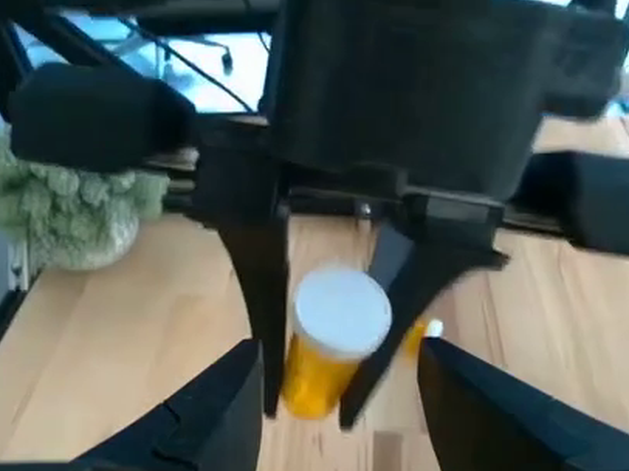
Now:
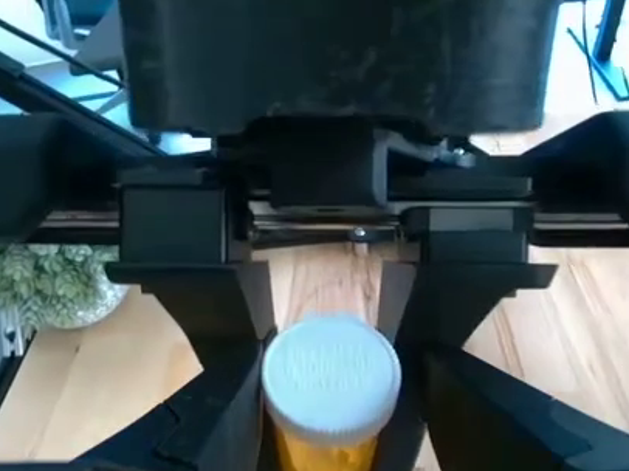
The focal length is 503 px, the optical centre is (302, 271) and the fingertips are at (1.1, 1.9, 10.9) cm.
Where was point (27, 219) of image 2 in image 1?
[135, 160]
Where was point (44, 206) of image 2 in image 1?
[147, 152]
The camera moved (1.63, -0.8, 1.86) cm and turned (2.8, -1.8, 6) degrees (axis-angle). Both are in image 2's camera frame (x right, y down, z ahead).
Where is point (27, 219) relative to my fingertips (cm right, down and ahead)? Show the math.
In image 1: (135, 160)
Lens distortion: small
Corrected for the turn = (135, 160) rotated by (-2.8, 1.8, -6) degrees = (145, 203)
Shift in x = 145 − 27 = 118 px
Pixels from centre = 145 − 302 = -157 px
Depth = (focal length × move right − pixels from centre × move ahead) / shift = (503 × 1.63 − (-157) × 1.86) / 118 = (819.89 − (-292.02)) / 118 = 1111.91 / 118 = 9.4 cm
Right of the camera = (x − centre x) × depth / focal length = (27 − 302) × 9.4 / 503 = -5.1 cm
Down from the camera = (y − centre y) × depth / focal length = (219 − 271) × 9.4 / 503 = -1.0 cm
Offset = (right, down, depth) − fingertips = (-5.1, -1.0, 9.4) − (1.1, 1.9, 10.9) = (-6.2, -2.9, -1.5) cm
If I closed now, would that point be between the fingertips? no
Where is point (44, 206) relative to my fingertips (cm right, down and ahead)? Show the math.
In image 1: (147, 152)
Lens distortion: small
Corrected for the turn = (147, 152) rotated by (-2.8, 1.8, -6) degrees = (155, 194)
Shift in x = 155 − 44 = 111 px
Pixels from centre = 155 − 302 = -147 px
Depth = (focal length × move right − pixels from centre × move ahead) / shift = (503 × 1.63 − (-147) × 1.86) / 111 = (819.89 − (-273.42)) / 111 = 1093.31 / 111 = 9.8 cm
Right of the camera = (x − centre x) × depth / focal length = (44 − 302) × 9.8 / 503 = -5.0 cm
Down from the camera = (y − centre y) × depth / focal length = (206 − 271) × 9.8 / 503 = -1.3 cm
Offset = (right, down, depth) − fingertips = (-5.0, -1.3, 9.8) − (1.1, 1.9, 10.9) = (-6.1, -3.2, -1.1) cm
If I closed now, would that point be between the fingertips? no
